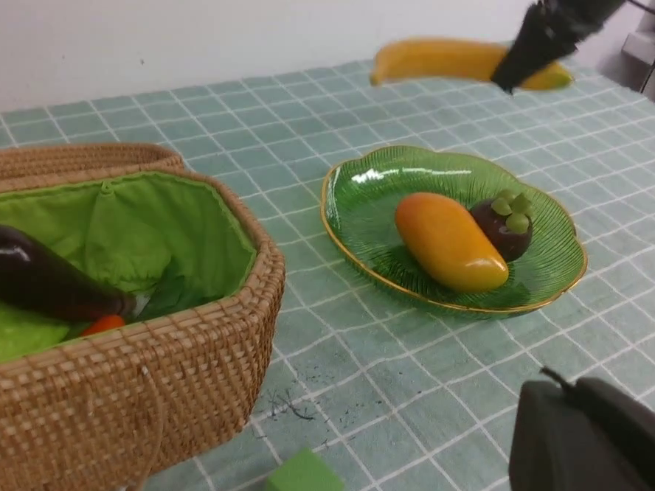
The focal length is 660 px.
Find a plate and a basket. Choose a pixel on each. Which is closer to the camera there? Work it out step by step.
Plate: at (366, 184), depth ≈ 67.5 cm
Basket: at (18, 439), depth ≈ 32.8 cm
Comparison: 32.8 < 67.5
Closer: basket
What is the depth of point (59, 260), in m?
0.395
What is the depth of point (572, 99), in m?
0.967
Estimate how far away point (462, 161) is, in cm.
69.4
